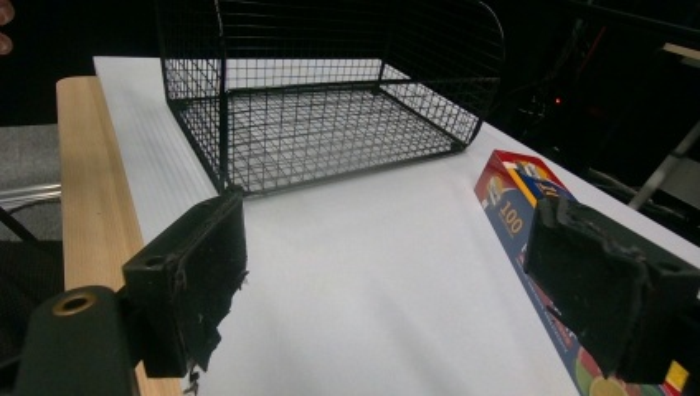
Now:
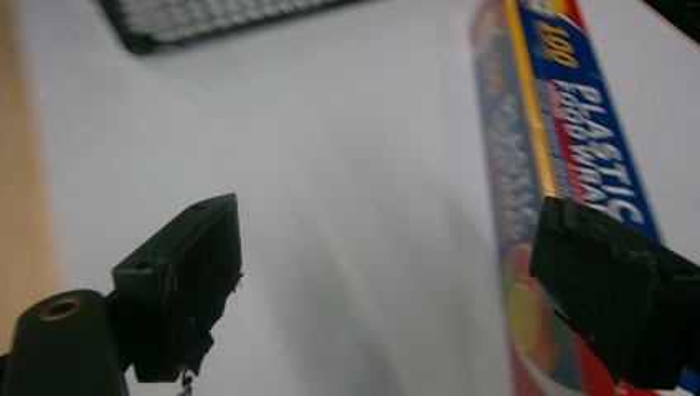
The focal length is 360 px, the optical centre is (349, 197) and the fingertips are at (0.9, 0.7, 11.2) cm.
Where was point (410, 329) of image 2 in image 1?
out of view
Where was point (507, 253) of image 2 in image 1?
[574, 355]
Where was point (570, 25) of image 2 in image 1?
[555, 185]
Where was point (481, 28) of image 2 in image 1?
[487, 188]
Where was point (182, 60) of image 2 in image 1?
[266, 206]
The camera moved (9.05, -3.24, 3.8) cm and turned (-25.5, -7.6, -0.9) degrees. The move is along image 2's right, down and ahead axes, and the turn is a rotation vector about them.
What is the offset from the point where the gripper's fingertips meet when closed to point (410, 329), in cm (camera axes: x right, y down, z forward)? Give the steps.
Match in image 1: out of view, so can't triangulate
Depth ≈ 18.5 cm
Right of the camera = (x - centre x) * depth / focal length = (410 - 349) * 18.5 / 360 = 3.1 cm
Down from the camera = (y - centre y) * depth / focal length = (329 - 197) * 18.5 / 360 = 6.8 cm
From the fingertips = (right, down, depth) - fingertips = (3.1, 6.8, 18.5) - (0.9, 0.7, 11.2) = (2.2, 6.1, 7.3) cm
Would the fingertips close on that exact spot? no
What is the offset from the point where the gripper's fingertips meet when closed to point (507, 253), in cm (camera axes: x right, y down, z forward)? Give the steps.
Match in image 1: (574, 355)
Lens distortion: small
Corrected for the turn = (574, 355) rotated by (25.5, 7.6, 0.9) degrees = (620, 195)
Parallax in x = 620 - 507 = 113 px
Pixels from centre = 620 - 349 = 271 px
Depth = (focal length * move right - pixels from centre * move ahead) / parallax = (360 * 9.05 - 271 * 3.8) / 113 = (3258 - 1029.8) / 113 = 2228.2 / 113 = 19.7 cm
Right of the camera = (x - centre x) * depth / focal length = (507 - 349) * 19.7 / 360 = 8.6 cm
Down from the camera = (y - centre y) * depth / focal length = (253 - 197) * 19.7 / 360 = 3.1 cm
From the fingertips = (right, down, depth) - fingertips = (8.6, 3.1, 19.7) - (0.9, 0.7, 11.2) = (7.7, 2.4, 8.5) cm
Would the fingertips close on that exact spot? no
